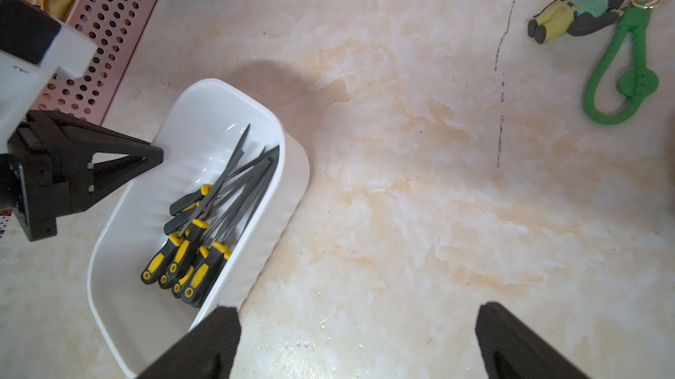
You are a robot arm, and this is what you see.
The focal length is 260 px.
Is it an upward or downward move in the gripper's image to point at the minion keychain at column 579, row 14? Reply in plain English.
Up, toward the minion keychain at column 579, row 14.
How much left-right adjustment before the fingers are lined up with the white storage box at column 143, row 319? I need it in centimetres. Reply in plain English.
That's 21.2 centimeters left.
How far ahead of the fingertips, along the approach axis, is the minion keychain at column 579, row 14? I need it in centimetres. Reply in plain English.
16.6 centimeters more.
Which way is the minion keychain at column 579, row 14, left or right of the gripper jaws? Reply in plain English.
Right for the minion keychain at column 579, row 14.
Would the gripper still be short of the white storage box at column 143, row 319 after advancing 20 centimeters in the direction it points?
Nope.
